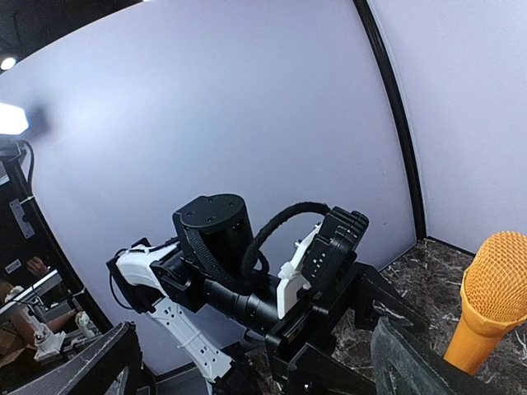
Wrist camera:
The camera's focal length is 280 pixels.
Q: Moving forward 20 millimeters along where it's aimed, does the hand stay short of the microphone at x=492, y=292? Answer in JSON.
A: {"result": false}
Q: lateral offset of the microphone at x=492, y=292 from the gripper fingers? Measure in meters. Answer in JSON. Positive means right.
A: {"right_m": 0.119}
